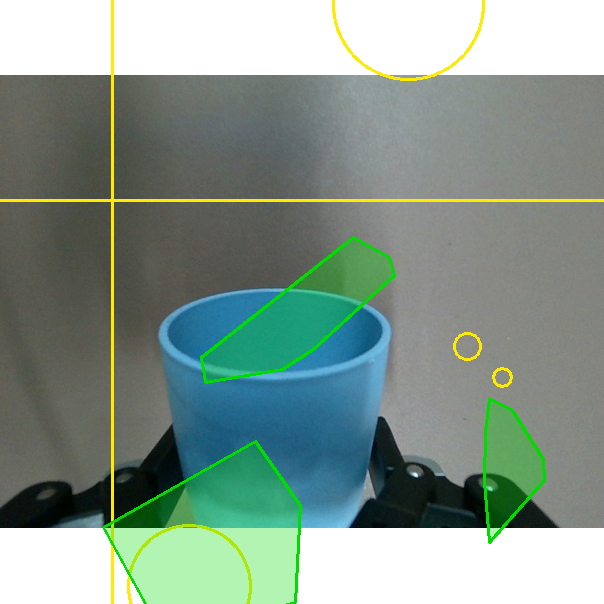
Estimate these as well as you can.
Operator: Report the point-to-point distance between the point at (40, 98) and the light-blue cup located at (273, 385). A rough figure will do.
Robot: about 18 centimeters
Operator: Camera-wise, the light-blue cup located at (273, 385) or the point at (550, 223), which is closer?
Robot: the light-blue cup located at (273, 385)
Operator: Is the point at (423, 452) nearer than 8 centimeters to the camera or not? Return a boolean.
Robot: false
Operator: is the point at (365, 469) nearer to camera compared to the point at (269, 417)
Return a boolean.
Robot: false
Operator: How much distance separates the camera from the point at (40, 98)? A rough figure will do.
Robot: about 17 centimeters
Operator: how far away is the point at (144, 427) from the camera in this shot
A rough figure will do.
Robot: about 18 centimeters
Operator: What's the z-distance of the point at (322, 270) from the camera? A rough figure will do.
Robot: about 17 centimeters
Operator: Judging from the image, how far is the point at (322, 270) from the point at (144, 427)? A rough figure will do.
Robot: about 12 centimeters
